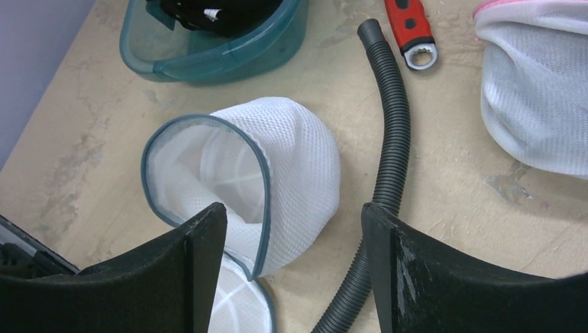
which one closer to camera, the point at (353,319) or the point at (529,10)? The point at (529,10) is closer to the camera.
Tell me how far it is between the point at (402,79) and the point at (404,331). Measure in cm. It's about 27.4 cm.
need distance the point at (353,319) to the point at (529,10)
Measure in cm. Around 25.3 cm.
